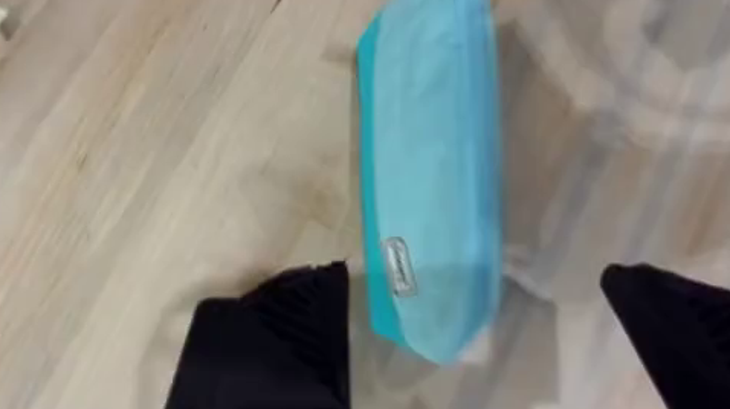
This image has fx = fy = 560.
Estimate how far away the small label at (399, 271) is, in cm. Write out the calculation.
True size ≈ 3.5 cm
Opposite edges: (392, 237), (405, 297)
Apparent size = √((405 - 392)² + (297 - 237)²) = 61 px
Depth = focal length · true size / apparent size = 560 · 3.5 / 61 = 32.1 cm
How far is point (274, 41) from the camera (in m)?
0.379
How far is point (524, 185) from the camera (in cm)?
37.1
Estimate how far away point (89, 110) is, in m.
0.366
